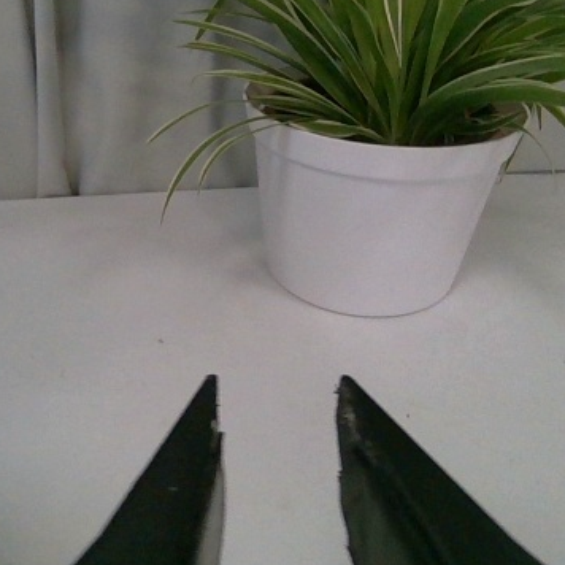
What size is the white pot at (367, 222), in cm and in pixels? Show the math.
Physical span ≈ 13.9 cm
Edges: (262, 218), (475, 225)
Span in pixels = √((475 − 262)² + (225 − 218)²) = 213 px
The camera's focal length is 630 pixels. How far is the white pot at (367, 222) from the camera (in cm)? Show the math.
Depth = focal length × physical span / span in pixels = 630 × 13.9 / 213 = 41.1 cm
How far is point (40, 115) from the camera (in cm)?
52.6
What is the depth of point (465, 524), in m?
0.07
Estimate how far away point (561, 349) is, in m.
0.40
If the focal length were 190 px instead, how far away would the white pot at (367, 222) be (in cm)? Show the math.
Depth = focal length × physical span / span in pixels = 190 × 13.9 / 213 = 12.4 cm
